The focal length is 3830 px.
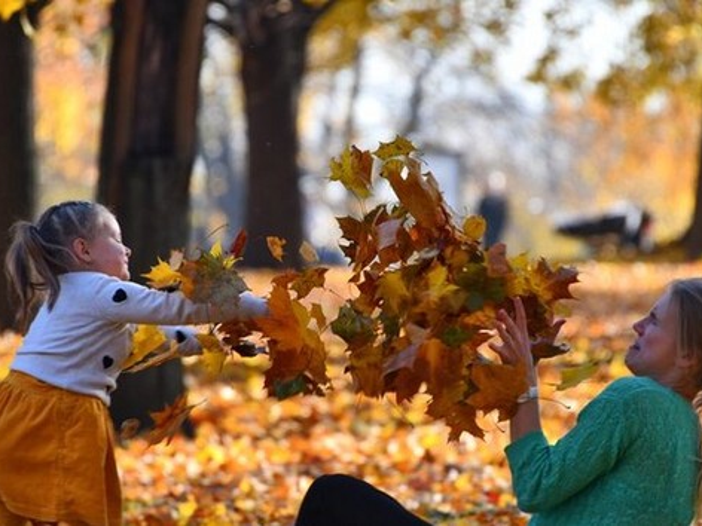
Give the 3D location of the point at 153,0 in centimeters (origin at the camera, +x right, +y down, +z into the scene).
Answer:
(-88, -118, 1715)

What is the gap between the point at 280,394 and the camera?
30.8 ft

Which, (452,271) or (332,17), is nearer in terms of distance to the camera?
(452,271)

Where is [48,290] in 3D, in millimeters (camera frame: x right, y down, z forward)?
(-809, 74, 10237)

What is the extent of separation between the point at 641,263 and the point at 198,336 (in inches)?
1273

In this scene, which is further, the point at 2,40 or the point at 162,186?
the point at 2,40

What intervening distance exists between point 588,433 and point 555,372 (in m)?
15.0

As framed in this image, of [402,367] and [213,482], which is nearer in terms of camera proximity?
[402,367]

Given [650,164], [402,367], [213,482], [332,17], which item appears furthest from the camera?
[650,164]

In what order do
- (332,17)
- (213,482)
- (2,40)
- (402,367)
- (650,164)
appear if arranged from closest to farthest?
(402,367) < (213,482) < (2,40) < (332,17) < (650,164)

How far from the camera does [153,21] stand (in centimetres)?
1718

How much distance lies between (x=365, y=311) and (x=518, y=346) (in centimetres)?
57

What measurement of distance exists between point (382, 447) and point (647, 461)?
32.1 feet

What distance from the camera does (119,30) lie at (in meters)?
17.7

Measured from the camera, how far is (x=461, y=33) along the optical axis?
141ft

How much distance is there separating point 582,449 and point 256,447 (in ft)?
32.9

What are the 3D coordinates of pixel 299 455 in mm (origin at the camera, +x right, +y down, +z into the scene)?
(-238, 894, 17796)

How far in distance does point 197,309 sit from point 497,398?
1305mm

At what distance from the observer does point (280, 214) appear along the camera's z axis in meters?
40.8

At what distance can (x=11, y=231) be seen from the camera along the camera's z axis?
423 inches

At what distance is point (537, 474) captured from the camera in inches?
328

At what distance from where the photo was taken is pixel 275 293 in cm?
944

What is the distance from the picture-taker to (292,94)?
134 ft
